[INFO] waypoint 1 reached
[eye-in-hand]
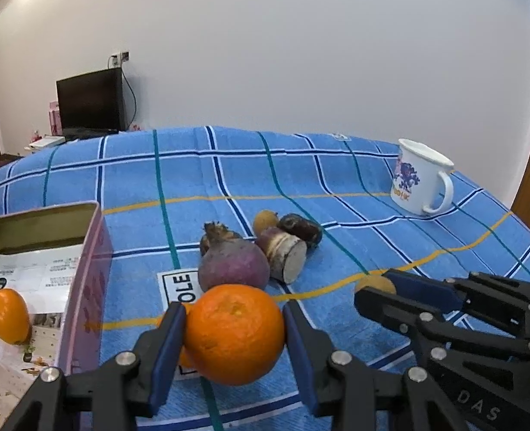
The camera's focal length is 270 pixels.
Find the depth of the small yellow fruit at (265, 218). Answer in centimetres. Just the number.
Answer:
25.4
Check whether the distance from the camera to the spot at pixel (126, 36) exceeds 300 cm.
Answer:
no
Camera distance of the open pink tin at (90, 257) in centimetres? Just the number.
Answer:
14.8
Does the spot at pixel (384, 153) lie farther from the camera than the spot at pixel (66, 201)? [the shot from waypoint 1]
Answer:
yes
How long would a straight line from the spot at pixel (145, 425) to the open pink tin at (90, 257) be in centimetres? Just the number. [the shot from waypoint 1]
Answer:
11.4
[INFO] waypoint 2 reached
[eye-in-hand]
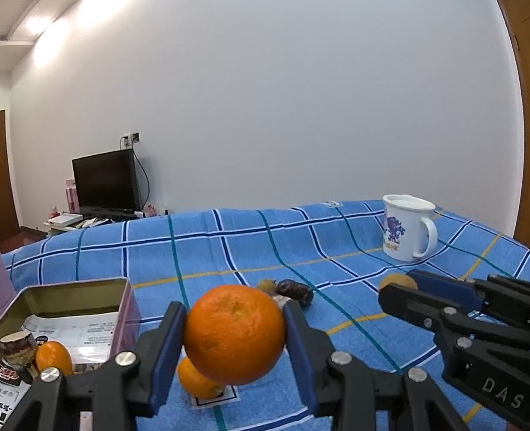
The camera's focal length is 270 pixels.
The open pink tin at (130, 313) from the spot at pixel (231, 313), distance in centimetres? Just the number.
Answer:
17.3
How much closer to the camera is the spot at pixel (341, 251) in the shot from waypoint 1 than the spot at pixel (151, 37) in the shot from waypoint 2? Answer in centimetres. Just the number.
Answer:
117.8
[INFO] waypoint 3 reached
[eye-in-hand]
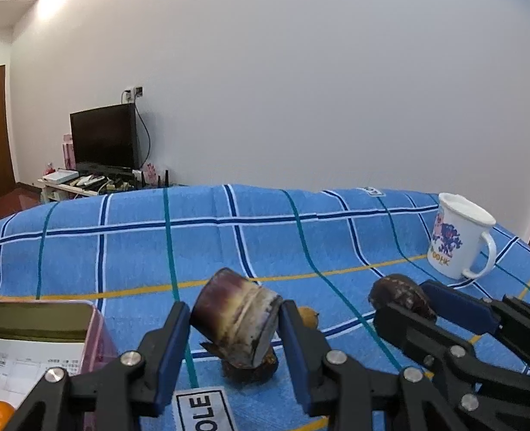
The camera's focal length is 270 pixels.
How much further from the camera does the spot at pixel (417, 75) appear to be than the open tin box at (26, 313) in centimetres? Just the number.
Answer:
80.2
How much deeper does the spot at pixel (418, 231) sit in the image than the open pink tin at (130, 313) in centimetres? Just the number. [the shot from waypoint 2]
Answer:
15.9
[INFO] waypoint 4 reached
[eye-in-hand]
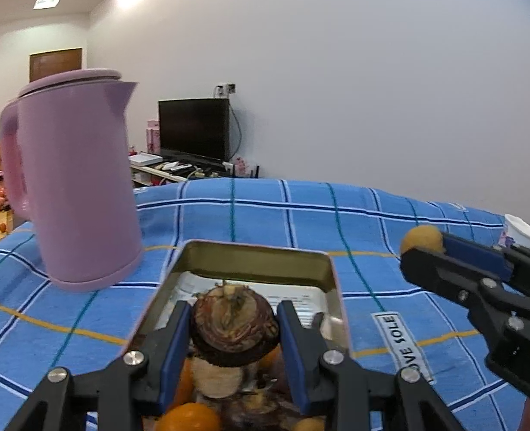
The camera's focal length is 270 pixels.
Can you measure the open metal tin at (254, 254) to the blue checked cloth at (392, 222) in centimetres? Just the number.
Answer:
25.7
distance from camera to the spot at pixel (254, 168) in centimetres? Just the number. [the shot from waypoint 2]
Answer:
145.1
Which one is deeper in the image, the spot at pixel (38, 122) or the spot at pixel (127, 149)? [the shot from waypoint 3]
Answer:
spot at pixel (38, 122)
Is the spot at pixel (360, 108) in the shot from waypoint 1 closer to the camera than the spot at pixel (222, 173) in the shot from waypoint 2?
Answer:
yes
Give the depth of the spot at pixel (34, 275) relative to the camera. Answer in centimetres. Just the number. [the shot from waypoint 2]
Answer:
28.7
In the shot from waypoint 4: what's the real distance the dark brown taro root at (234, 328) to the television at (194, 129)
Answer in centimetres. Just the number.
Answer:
191.9
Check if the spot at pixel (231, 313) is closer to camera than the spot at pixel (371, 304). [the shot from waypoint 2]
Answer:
yes
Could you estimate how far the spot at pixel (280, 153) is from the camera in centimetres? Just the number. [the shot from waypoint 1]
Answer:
37.5
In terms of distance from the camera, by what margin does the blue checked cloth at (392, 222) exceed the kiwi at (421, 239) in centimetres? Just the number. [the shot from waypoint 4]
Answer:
27.6
